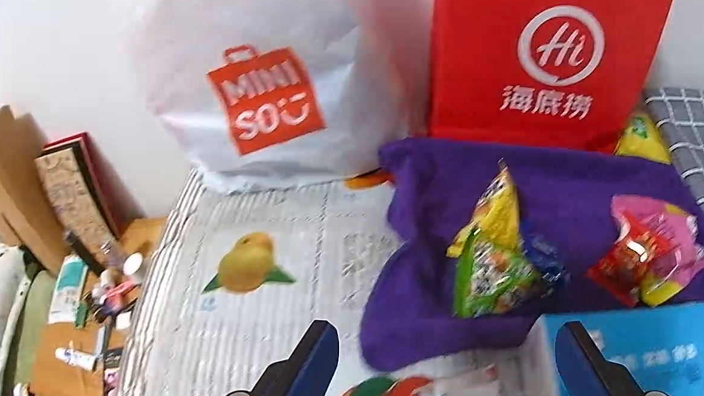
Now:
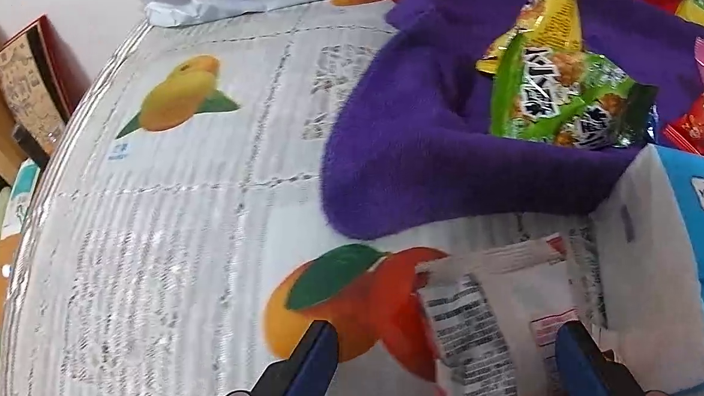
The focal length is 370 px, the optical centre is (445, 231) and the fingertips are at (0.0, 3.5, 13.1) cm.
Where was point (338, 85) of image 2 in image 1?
[360, 270]
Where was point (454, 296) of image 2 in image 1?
out of view
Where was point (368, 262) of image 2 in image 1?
[387, 386]
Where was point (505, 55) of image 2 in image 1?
[463, 250]
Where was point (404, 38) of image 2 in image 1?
[398, 255]
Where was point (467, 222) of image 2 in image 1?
[443, 358]
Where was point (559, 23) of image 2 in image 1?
[501, 216]
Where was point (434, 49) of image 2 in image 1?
[417, 256]
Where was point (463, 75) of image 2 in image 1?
[438, 259]
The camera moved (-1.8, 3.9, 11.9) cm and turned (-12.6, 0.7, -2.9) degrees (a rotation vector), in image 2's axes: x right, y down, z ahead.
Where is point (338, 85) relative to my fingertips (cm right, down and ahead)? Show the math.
In image 1: (360, 270)
Lens distortion: too large to triangulate
Depth ≈ 18.1 cm
Right of the camera ≈ -5.7 cm
Down from the camera ≈ -7.8 cm
From the fingertips = (right, down, depth) - fingertips = (-5.7, -7.8, 18.1) - (0.0, 3.5, 13.1) = (-5.7, -11.3, 5.0) cm
Would the fingertips close on that exact spot? no
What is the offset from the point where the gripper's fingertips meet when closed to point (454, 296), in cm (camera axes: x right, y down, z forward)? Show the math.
In image 1: out of view, so can't triangulate
Depth ≈ 12.3 cm
Right of the camera = (x - centre x) * depth / focal length = (454 - 445) * 12.3 / 370 = 0.3 cm
Down from the camera = (y - centre y) * depth / focal length = (296 - 231) * 12.3 / 370 = 2.2 cm
From the fingertips = (right, down, depth) - fingertips = (0.3, 2.2, 12.3) - (0.0, 3.5, 13.1) = (0.3, -1.3, -0.8) cm
Would the fingertips close on that exact spot? maybe
